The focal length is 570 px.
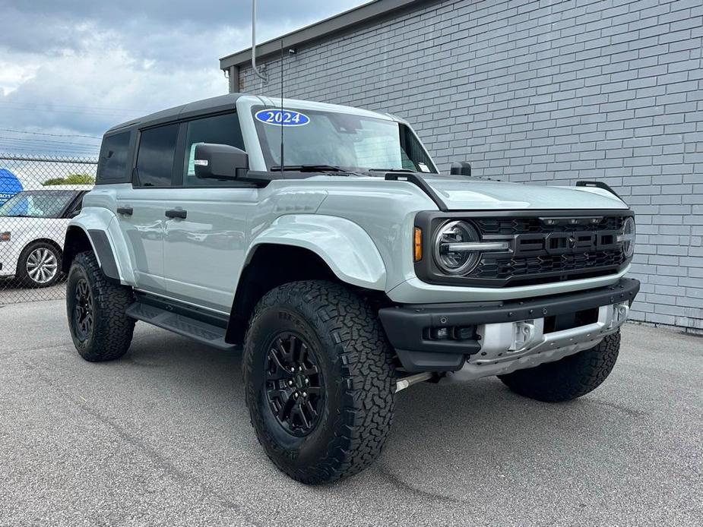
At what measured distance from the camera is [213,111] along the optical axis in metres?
3.56

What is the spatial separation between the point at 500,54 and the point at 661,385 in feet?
15.8

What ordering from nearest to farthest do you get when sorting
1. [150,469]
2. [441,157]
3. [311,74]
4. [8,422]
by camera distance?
[150,469] → [8,422] → [441,157] → [311,74]

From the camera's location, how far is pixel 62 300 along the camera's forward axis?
25.9ft

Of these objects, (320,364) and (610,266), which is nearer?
(320,364)

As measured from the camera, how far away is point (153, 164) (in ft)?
13.6

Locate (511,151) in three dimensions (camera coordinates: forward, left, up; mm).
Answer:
(7262, -2060, 1440)

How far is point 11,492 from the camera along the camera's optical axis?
97.6 inches

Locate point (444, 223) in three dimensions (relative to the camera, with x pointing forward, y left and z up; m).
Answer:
(2.24, -0.37, 0.16)

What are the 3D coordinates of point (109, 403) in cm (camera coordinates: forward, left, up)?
(362, 156, -90)

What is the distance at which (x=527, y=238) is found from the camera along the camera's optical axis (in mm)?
2410

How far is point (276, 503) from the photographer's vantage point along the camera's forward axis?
2.42 meters

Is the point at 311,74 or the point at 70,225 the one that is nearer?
the point at 70,225

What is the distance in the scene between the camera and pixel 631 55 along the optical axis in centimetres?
625

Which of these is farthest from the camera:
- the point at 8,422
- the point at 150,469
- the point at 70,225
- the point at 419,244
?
the point at 70,225

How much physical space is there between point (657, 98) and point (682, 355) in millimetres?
2818

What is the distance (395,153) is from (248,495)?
2420 mm

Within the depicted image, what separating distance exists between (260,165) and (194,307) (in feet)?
3.67

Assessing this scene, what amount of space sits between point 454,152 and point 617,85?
2.21 m

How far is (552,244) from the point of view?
2.53m

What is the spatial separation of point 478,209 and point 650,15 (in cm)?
525

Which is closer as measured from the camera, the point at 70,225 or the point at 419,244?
the point at 419,244

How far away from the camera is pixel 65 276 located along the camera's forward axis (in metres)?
9.41
